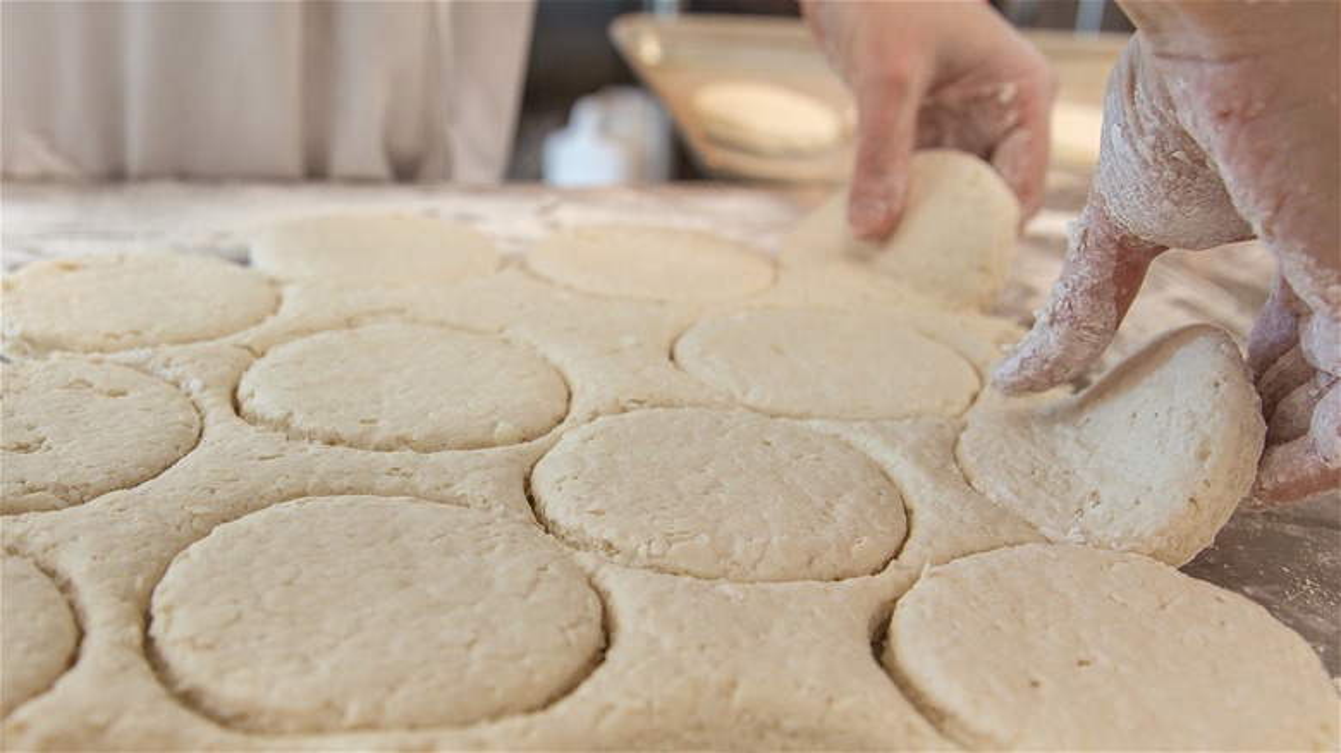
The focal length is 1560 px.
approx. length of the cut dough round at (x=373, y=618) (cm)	7.5
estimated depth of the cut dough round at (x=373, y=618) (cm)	26.1
